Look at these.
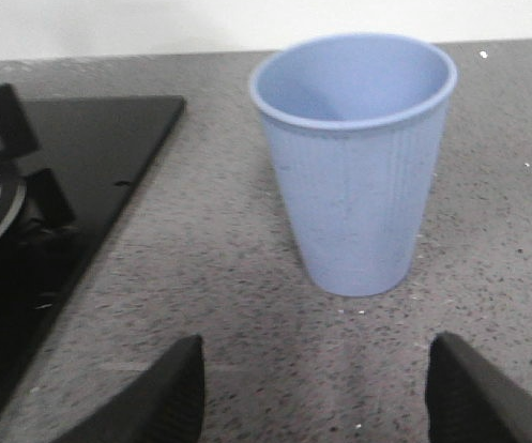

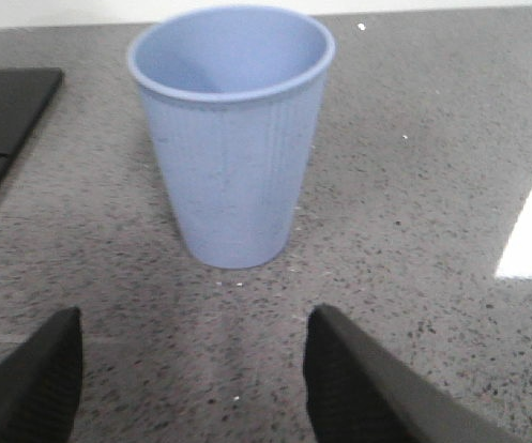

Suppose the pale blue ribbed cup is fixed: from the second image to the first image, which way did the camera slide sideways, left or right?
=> left
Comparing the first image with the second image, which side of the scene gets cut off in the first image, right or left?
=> right
